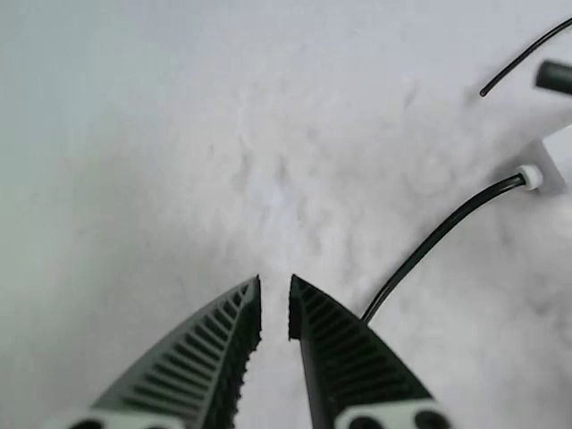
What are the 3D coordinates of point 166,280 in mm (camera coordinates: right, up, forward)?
(-60, -32, 201)

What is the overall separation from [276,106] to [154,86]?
3.04 inches

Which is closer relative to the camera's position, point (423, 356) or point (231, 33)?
point (423, 356)

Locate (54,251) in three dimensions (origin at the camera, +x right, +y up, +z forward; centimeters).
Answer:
(-12.5, -1.9, 21.8)

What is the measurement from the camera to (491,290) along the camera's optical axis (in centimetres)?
17.4

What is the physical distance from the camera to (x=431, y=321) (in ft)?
0.572

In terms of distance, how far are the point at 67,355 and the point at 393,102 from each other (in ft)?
0.678

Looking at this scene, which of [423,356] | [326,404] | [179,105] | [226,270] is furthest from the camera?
[179,105]

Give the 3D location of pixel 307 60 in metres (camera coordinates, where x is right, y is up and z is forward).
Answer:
(0.012, 0.087, 0.226)

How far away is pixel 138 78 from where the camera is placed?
0.244 meters

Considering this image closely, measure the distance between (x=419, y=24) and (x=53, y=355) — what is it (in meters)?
0.255

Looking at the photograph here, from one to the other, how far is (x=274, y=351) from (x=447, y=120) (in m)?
0.139

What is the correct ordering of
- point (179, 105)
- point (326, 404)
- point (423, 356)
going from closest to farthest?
point (326, 404), point (423, 356), point (179, 105)

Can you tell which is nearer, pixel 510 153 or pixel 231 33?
pixel 510 153

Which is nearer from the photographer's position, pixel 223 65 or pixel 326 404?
pixel 326 404

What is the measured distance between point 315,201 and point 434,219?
0.056m

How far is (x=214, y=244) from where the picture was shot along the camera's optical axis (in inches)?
7.97

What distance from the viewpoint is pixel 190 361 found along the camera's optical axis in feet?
0.299

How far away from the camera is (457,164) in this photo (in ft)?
0.634

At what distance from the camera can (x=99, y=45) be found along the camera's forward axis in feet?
0.844

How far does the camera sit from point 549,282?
171 millimetres

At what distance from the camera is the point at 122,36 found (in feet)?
0.841

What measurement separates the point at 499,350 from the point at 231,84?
188 mm
